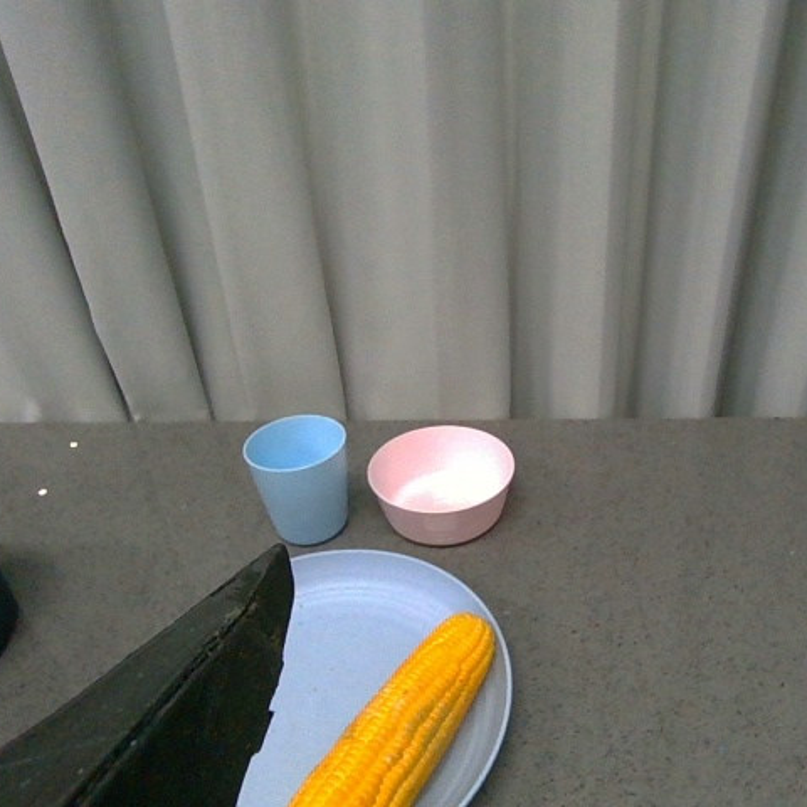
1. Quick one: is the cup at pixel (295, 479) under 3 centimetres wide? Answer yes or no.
No.
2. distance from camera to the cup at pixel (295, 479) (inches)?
20 inches or so.
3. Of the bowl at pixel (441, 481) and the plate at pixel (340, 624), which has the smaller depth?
The nearer one is the plate.
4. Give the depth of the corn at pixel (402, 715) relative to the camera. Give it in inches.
About 14 inches.
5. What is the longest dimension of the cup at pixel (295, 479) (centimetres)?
Roughly 11 centimetres.
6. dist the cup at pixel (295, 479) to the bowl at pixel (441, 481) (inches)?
That's roughly 6 inches.
